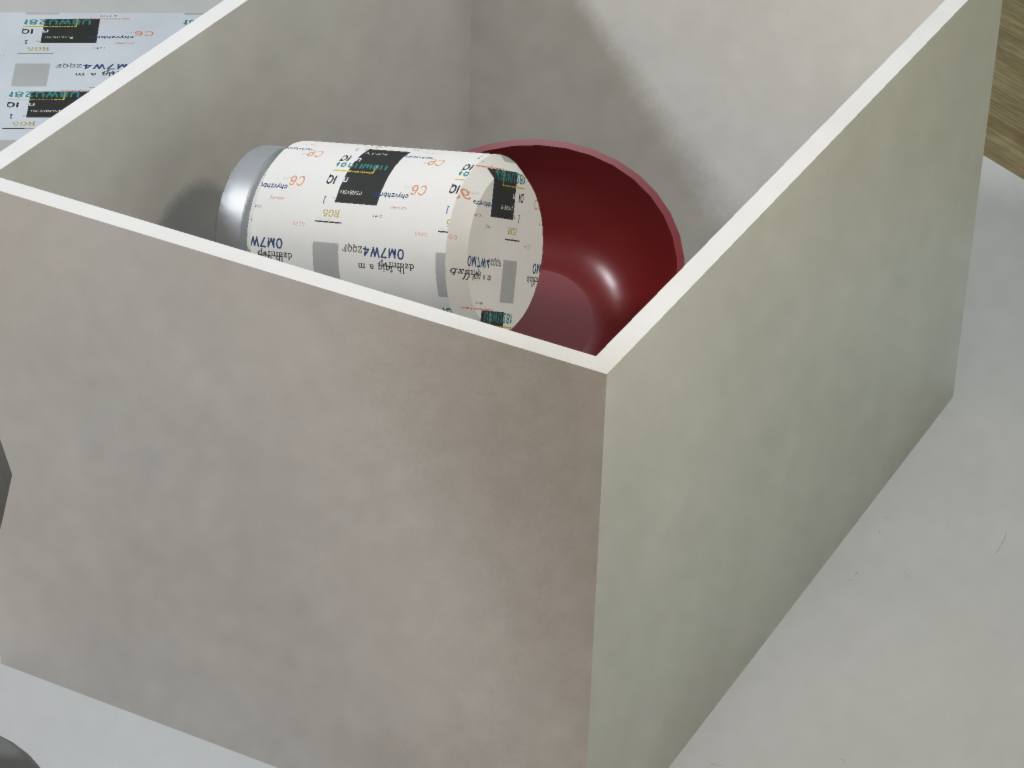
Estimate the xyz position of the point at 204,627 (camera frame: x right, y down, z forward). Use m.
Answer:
(-0.116, 0.092, 1.125)

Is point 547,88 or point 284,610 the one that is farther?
point 547,88

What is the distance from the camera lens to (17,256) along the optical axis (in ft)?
3.540

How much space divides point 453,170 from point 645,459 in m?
0.155

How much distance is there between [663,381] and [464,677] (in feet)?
0.443

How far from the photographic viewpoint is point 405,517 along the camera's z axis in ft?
3.439

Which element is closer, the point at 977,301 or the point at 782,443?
the point at 782,443

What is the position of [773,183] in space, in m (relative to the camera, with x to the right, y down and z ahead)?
(0.095, -0.073, 1.087)

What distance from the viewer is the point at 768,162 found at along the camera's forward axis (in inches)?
53.38

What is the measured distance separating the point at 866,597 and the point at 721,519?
0.477 feet

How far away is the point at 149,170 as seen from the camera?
3.853 feet

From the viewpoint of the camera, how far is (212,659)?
1.131 meters

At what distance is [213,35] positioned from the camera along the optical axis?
1190mm

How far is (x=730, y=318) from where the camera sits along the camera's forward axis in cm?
106.9

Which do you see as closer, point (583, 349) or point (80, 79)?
point (583, 349)

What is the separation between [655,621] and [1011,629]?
210 millimetres

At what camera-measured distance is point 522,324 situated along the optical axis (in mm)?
1227

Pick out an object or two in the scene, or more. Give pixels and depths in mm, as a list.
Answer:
- jar (393, 222): 1117 mm
